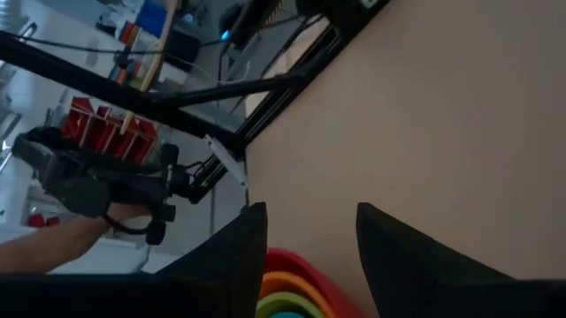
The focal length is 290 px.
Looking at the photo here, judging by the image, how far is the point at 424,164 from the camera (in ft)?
1.041

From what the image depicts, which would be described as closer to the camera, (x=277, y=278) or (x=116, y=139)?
(x=277, y=278)

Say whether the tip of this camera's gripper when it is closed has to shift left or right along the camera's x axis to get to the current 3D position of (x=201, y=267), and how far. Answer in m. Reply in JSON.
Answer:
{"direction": "left", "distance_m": 0.027}

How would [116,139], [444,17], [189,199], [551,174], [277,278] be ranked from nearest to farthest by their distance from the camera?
[551,174], [277,278], [444,17], [189,199], [116,139]

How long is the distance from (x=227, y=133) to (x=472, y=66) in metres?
0.464

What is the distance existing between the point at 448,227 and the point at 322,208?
17.6 cm

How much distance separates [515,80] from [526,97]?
0.072 feet

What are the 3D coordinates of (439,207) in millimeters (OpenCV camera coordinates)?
(156, 47, 289)

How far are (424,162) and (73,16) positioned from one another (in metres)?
3.977

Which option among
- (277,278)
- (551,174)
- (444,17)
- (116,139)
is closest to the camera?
(551,174)

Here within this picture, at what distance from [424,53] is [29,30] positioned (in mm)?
4130

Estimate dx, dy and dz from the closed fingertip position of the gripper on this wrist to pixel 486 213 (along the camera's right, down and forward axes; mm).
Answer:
(170, 29, 146)

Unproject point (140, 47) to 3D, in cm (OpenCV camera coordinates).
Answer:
(-99.2, -77.9, 196.6)

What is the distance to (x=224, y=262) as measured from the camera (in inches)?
2.38

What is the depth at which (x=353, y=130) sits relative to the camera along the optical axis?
0.422 metres

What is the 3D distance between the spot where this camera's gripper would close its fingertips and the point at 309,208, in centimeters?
33.7

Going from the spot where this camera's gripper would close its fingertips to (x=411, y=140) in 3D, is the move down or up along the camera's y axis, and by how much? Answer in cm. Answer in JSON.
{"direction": "up", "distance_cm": 4.2}

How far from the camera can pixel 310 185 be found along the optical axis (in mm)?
455

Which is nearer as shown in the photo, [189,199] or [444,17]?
[444,17]

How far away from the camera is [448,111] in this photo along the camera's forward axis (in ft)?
1.033

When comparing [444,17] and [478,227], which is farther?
[444,17]

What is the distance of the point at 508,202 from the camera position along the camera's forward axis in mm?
246

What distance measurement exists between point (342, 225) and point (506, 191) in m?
0.184

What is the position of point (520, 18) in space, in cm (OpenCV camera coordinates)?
(23.7, -14.3, 28.7)

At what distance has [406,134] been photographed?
34.9 cm

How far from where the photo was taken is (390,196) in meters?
0.337

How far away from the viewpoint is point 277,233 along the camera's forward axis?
1.580ft
